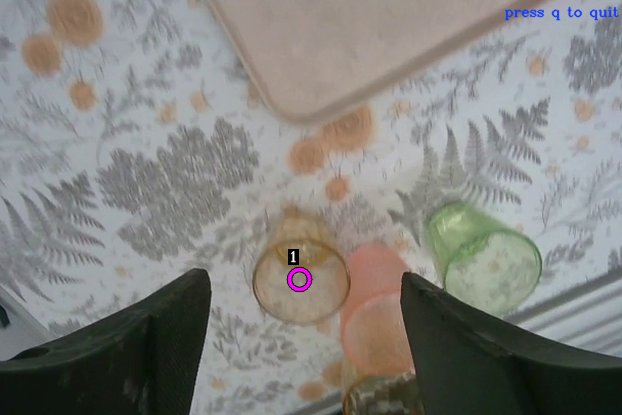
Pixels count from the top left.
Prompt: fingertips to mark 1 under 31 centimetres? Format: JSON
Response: {"estimate": true}

